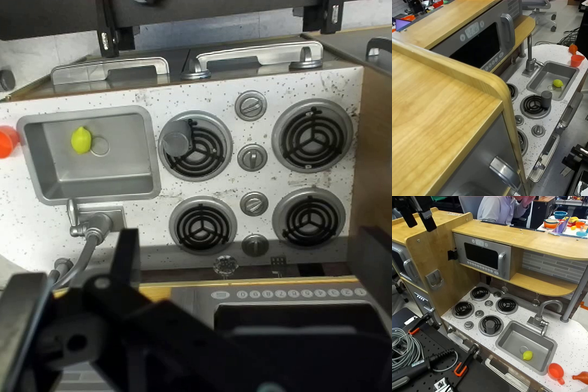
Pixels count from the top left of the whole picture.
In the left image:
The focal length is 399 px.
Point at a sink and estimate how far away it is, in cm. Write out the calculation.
Position in the image: (122, 158)
Endpoints: (26, 163), (156, 150)
Size in pixels = √((156 − 26)² + (163 − 150)²) = 131 px
Real size ≈ 24.5 cm
Distance from the camera = focal length × real size ÷ size in pixels = 399 × 24.5 ÷ 131 = 74.6 cm
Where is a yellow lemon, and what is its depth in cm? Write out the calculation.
Position in the image: (80, 140)
Endpoints: (81, 127), (81, 154)
Size in pixels = 154 − 127 = 27 px
Real size ≈ 5.3 cm
Distance from the camera = focal length × real size ÷ size in pixels = 399 × 5.3 ÷ 27 = 78.3 cm
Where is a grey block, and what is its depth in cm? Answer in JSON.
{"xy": [175, 140], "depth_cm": 62.6}
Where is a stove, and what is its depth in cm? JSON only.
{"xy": [223, 189], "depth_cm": 74.3}
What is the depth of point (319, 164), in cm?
70.2
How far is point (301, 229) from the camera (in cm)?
75.7
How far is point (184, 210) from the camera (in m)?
0.767
